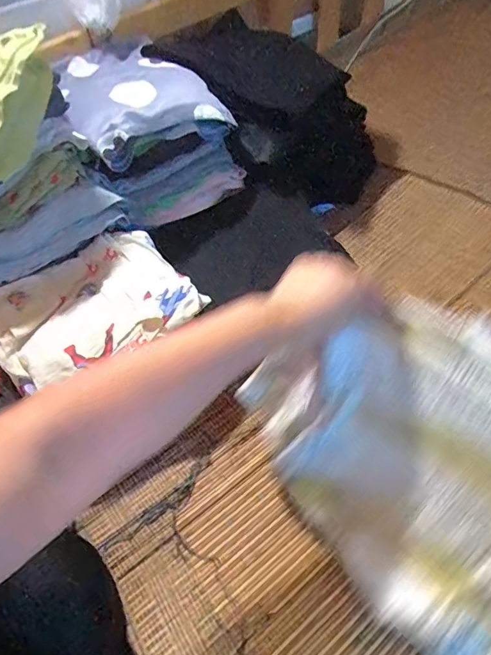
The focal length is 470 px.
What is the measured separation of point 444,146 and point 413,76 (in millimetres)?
209

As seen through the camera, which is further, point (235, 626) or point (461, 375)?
point (235, 626)

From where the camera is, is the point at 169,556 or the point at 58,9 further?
the point at 58,9

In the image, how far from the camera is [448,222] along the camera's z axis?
0.729m

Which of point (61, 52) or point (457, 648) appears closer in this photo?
point (457, 648)

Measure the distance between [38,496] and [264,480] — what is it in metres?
0.306

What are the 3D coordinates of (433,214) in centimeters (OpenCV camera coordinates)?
(29.9, -18.0, 74.2)

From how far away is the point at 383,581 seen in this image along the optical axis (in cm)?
43.5

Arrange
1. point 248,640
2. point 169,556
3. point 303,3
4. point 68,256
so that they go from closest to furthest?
point 248,640 → point 169,556 → point 68,256 → point 303,3

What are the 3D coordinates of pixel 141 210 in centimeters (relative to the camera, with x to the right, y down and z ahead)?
(-13.8, -15.6, 62.1)

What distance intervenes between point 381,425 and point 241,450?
0.184 m

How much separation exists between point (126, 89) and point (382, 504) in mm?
557

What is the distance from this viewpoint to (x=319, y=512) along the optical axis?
0.476 meters

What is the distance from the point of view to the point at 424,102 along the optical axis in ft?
3.128

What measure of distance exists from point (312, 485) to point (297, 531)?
0.067 metres

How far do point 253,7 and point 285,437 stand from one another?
76.3 centimetres

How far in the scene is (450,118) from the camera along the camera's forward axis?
93.7 cm

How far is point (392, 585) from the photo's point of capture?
431 millimetres

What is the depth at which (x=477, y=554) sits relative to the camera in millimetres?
410

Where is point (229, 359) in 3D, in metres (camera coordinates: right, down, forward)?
(-0.013, 0.025, 0.372)

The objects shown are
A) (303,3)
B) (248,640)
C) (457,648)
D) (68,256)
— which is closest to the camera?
(457,648)

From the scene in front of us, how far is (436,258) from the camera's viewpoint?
2.306ft

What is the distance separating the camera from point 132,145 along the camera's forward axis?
56.8 cm
